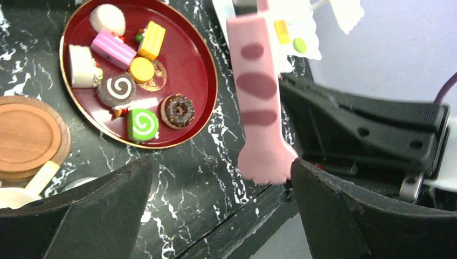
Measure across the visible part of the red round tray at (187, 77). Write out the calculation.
True span ≈ 30.0 cm
Edges: (62, 74), (216, 74)
Apparent span = 216 − 62 = 154 px
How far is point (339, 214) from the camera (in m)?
0.086
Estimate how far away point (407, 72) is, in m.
0.692
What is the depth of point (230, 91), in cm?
59.9
